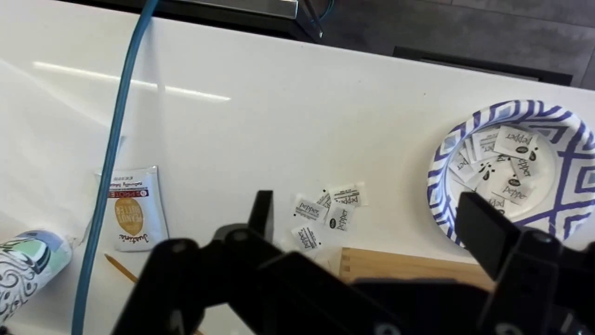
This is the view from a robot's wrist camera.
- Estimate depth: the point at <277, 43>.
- The point at <277, 43> appears at a camera distance of 332 mm.
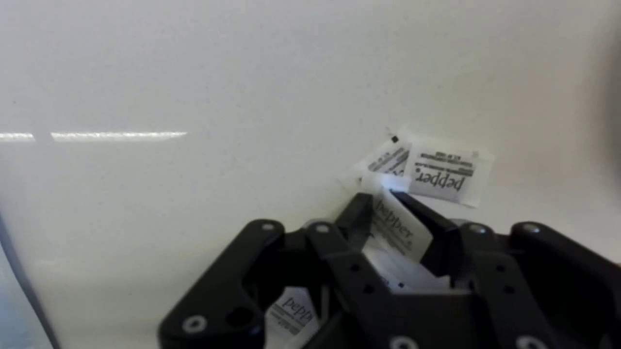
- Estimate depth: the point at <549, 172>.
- The point at <549, 172> appears at a camera distance of 166 mm.
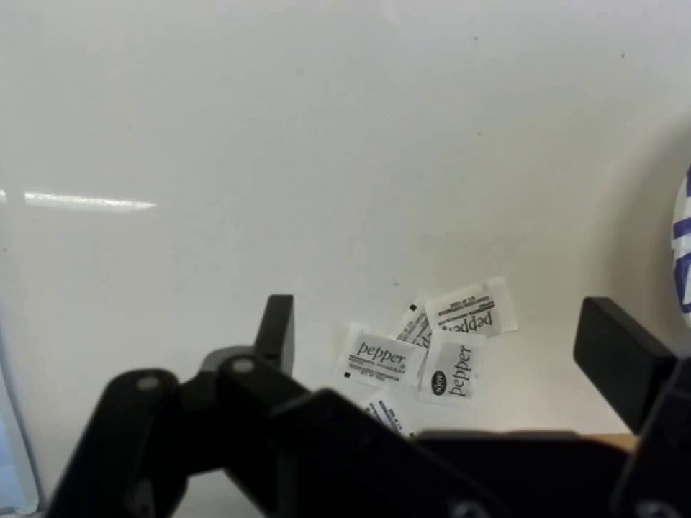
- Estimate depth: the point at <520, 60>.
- The point at <520, 60> appears at a camera distance of 225 mm.
